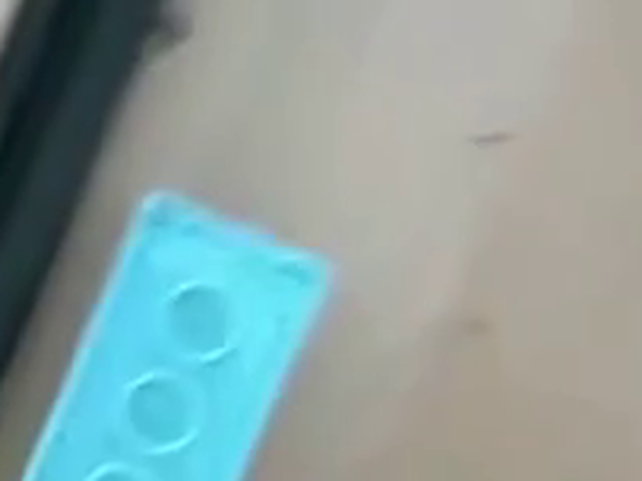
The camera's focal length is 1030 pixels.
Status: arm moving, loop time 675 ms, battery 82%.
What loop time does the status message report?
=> The reported loop time is 675 ms.
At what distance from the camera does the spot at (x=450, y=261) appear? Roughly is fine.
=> 7 inches.
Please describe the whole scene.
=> A bright light-blue rectangular piece with a row of circles on it extends out of the bottom of the view. It rests on a beige surface that has a couple of small dark marks on the right. A long dark object runs along the upper left edge.
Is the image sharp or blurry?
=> The image is blurry, with soft edges throughout.
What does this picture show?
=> It shows a light-blue rectangular piece with round marks along it, lying on a plain beige surface next to something dark.
